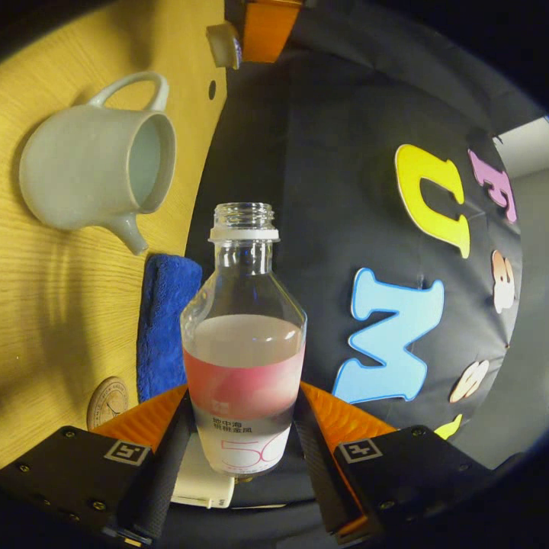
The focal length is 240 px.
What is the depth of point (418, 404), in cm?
50.1
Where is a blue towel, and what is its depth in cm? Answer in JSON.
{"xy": [174, 273], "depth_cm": 32.2}
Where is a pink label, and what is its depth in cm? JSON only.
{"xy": [242, 393], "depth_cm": 8.4}
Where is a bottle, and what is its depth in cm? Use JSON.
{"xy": [242, 321], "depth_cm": 8.7}
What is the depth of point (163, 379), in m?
0.303
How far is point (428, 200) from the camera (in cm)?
44.1
